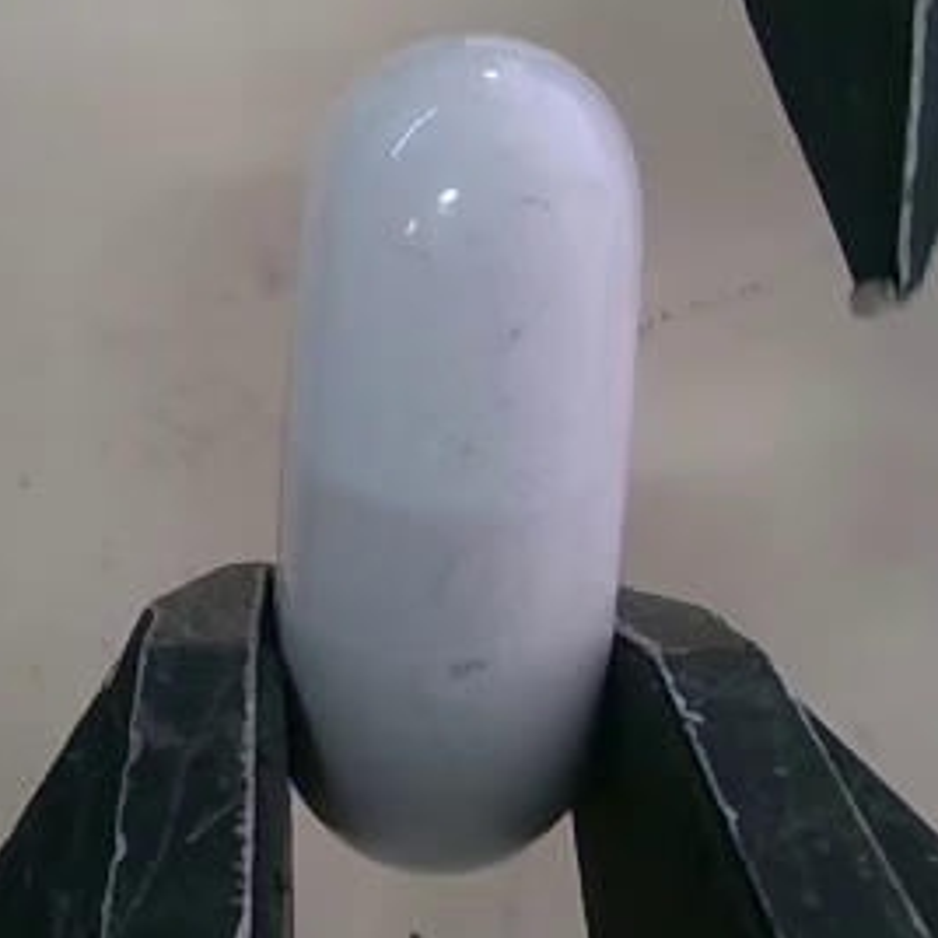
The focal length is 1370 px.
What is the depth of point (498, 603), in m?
0.08
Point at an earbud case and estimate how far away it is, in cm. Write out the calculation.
Location: (460, 404)
Endpoints: (426, 870), (488, 36)
Size in the image = √((488 - 426)² + (870 - 36)²) = 836 px
Real size ≈ 5.0 cm
Distance from the camera = focal length · real size / size in the image = 1370 · 5.0 / 836 = 8.2 cm
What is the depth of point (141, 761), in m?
0.07
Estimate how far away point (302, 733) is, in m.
0.08
